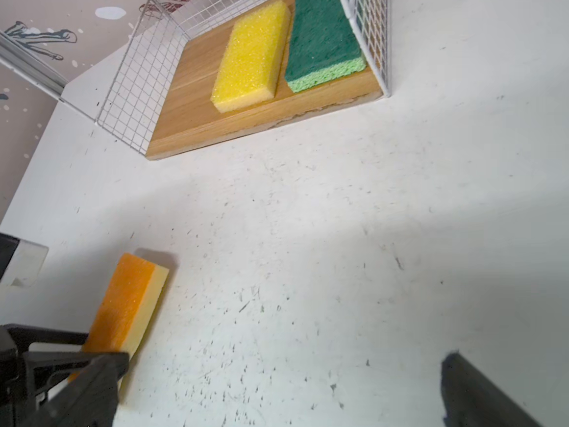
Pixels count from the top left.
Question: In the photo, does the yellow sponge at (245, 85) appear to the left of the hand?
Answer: Yes

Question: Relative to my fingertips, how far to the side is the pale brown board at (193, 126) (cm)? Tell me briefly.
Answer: It comes to 9.3 cm left.

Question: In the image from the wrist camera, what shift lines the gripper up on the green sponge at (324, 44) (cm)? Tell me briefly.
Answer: Approximately 4.2 cm right and 5.8 cm up.

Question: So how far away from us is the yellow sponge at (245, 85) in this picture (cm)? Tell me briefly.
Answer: 32.2 cm from the camera.

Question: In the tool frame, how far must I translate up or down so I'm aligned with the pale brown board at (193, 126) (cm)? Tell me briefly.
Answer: It's 3.0 cm down.

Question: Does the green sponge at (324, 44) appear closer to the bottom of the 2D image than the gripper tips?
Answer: No.

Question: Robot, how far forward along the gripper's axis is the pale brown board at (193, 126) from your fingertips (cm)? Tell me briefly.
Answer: About 30.3 cm.

